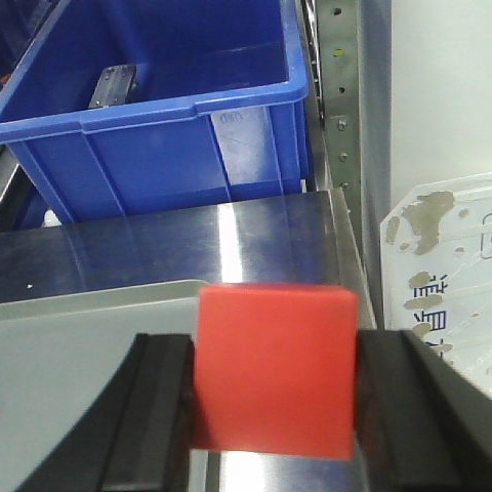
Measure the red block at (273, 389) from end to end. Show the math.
True size: about 3.6 cm
Edge pixels: (272, 452), (277, 284)
Size in the image = sqrt((277 - 272)^2 + (452 - 284)^2) = 168 px
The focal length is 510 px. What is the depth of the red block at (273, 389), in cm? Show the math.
Depth = focal length * true size / size in the image = 510 * 3.6 / 168 = 10.9 cm
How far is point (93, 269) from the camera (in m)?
0.539
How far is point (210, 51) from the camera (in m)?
0.916
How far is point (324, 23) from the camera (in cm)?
60.4
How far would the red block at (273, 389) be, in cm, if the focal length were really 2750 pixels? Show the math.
Depth = focal length * true size / size in the image = 2750 * 3.6 / 168 = 58.9 cm
